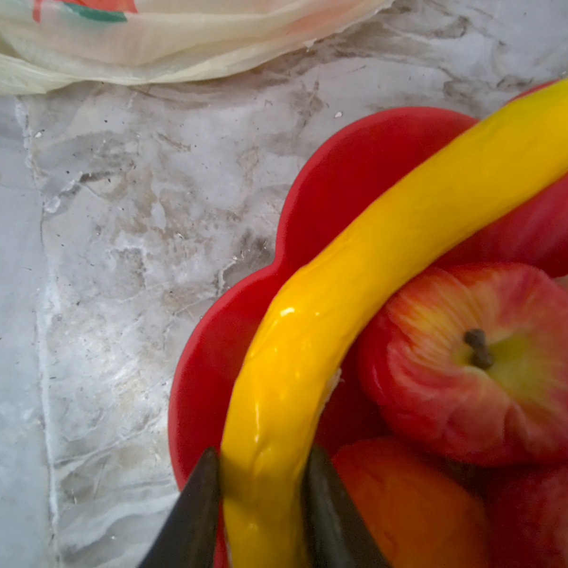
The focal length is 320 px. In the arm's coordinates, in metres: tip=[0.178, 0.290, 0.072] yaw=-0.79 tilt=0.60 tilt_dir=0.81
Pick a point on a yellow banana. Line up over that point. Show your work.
Yellow banana: pixel (406, 221)
Going straight down, the gripper lands at: (266, 464)
Offset right in the image ≈ 0.037 m
Offset up in the image ≈ 0.065 m
Image right, in the arm's axes = (cos(yaw), sin(yaw)) = (cos(-0.79), sin(-0.79)) = (0.704, -0.710)
Image up, in the arm's axes = (-sin(yaw), cos(yaw)) = (0.710, 0.704)
Move = offset right × image right + offset up × image up = 0.037 × (0.704, -0.710) + 0.065 × (0.710, 0.704) = (0.072, 0.019) m
New position = tip + move = (0.178, 0.290) + (0.072, 0.019) = (0.250, 0.309) m
Length of the move = √(0.072² + 0.019²) = 0.074 m
Lined up to begin with (within 0.02 m)? 0.074 ≥ 0.02, so no
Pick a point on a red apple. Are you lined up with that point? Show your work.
Red apple: pixel (480, 363)
Going straight down, the gripper lands at: (266, 464)
Offset right in the image ≈ 0.061 m
Offset up in the image ≈ 0.029 m
Image right, in the arm's axes = (cos(yaw), sin(yaw)) = (cos(-0.79), sin(-0.79)) = (0.704, -0.710)
Image up, in the arm's axes = (-sin(yaw), cos(yaw)) = (0.710, 0.704)
Move = offset right × image right + offset up × image up = 0.061 × (0.704, -0.710) + 0.029 × (0.710, 0.704) = (0.064, -0.023) m
New position = tip + move = (0.178, 0.290) + (0.064, -0.023) = (0.242, 0.267) m
Length of the move = √(0.064² + (-0.023)²) = 0.068 m
Lined up (within 0.02 m)? 0.068 ≥ 0.02, so no
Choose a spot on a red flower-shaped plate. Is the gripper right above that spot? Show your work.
Red flower-shaped plate: pixel (357, 147)
Going straight down, the gripper lands at: (266, 464)
Offset right in the image ≈ 0.032 m
Offset up in the image ≈ 0.098 m
Image right, in the arm's axes = (cos(yaw), sin(yaw)) = (cos(-0.79), sin(-0.79)) = (0.704, -0.710)
Image up, in the arm's axes = (-sin(yaw), cos(yaw)) = (0.710, 0.704)
Move = offset right × image right + offset up × image up = 0.032 × (0.704, -0.710) + 0.098 × (0.710, 0.704) = (0.092, 0.046) m
New position = tip + move = (0.178, 0.290) + (0.092, 0.046) = (0.270, 0.336) m
Length of the move = √(0.092² + 0.046²) = 0.103 m
Lined up (within 0.02 m)? 0.103 ≥ 0.02, so no
